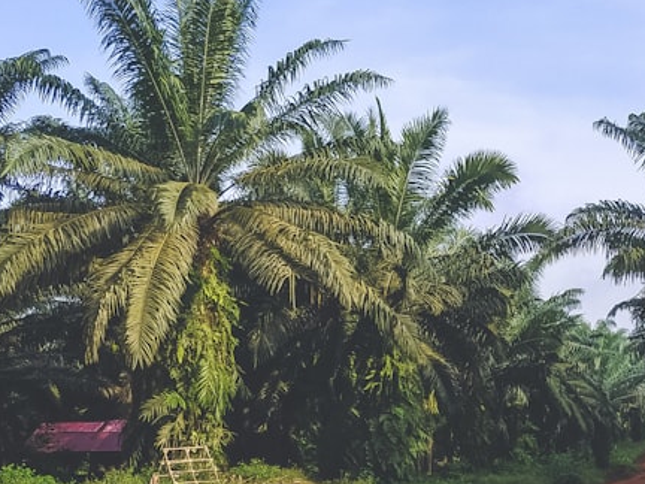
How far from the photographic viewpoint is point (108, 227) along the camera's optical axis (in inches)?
755

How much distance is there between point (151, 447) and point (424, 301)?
7.33 metres

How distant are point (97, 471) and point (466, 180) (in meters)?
10.2

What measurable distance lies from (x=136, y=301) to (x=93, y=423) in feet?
55.1

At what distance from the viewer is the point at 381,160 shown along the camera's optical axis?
21906mm

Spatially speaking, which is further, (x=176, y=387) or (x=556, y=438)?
(x=556, y=438)

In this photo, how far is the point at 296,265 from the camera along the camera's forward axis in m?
19.2

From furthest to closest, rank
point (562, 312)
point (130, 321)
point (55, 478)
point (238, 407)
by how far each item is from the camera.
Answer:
1. point (562, 312)
2. point (238, 407)
3. point (55, 478)
4. point (130, 321)

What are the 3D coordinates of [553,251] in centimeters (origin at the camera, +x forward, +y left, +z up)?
(2079, -493, -20)

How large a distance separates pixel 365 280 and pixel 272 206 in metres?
2.52

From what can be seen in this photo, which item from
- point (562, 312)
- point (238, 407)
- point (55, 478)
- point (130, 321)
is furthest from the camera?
point (562, 312)

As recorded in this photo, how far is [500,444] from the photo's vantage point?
3525 centimetres

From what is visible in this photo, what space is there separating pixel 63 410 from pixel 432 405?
37.4 feet

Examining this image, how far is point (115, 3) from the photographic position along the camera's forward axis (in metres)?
18.9

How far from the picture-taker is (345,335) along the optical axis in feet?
76.6

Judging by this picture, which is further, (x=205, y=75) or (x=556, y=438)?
(x=556, y=438)

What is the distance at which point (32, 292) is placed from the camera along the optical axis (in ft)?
66.2

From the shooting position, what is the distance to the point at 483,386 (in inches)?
1101

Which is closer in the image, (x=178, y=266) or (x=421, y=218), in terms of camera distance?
(x=178, y=266)

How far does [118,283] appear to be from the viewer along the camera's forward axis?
703 inches

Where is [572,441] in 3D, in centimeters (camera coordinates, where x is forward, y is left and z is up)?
(4475, -1162, -929)

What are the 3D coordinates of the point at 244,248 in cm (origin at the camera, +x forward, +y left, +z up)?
(1943, 147, -14)

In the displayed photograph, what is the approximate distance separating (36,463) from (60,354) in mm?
2959
